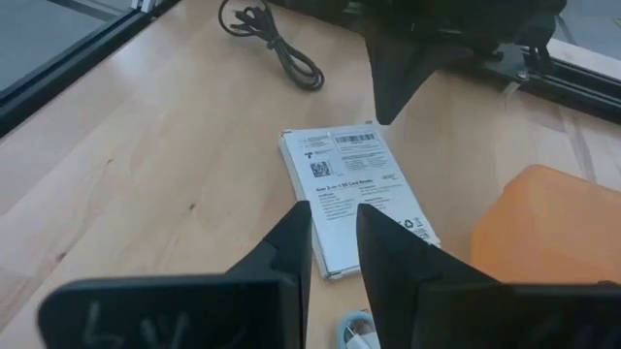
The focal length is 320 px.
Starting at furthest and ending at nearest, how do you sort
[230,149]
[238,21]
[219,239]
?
1. [238,21]
2. [230,149]
3. [219,239]

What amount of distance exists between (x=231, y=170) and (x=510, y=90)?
0.34m

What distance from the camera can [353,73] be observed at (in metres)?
0.34

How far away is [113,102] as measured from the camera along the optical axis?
0.823 ft

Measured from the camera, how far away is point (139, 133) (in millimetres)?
238

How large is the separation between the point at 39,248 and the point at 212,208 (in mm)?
97

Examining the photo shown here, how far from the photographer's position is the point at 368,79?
1.112ft

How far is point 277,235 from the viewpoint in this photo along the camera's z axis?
7.9cm

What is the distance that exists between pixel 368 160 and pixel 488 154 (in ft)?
0.47

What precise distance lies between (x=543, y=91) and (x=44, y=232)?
50.6cm

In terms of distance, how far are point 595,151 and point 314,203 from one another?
339 mm

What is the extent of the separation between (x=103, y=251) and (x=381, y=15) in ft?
0.73

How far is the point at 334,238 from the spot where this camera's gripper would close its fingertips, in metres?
0.10

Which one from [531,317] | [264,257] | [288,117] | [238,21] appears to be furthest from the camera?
[238,21]

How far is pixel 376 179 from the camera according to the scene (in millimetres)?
238

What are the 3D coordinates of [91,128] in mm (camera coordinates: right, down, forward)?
(-163, -35, 232)

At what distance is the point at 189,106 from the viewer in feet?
0.87

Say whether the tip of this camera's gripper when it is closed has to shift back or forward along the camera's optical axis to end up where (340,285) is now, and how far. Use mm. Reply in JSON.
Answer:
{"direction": "forward", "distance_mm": 91}

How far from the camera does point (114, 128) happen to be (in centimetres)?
23.6

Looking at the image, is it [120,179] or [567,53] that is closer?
[120,179]

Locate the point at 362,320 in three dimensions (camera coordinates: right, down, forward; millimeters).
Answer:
(30, 84, 180)

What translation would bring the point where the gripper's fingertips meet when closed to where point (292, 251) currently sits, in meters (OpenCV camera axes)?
(-0.015, -0.001, -0.038)

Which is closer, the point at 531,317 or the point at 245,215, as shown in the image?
the point at 531,317

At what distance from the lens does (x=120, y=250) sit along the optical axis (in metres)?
0.18

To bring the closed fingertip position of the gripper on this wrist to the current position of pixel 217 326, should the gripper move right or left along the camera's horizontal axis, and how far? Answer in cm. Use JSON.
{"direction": "left", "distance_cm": 2.1}

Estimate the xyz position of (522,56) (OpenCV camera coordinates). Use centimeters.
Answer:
(26.4, -14.7, 38.6)

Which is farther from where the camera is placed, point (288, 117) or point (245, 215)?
point (288, 117)
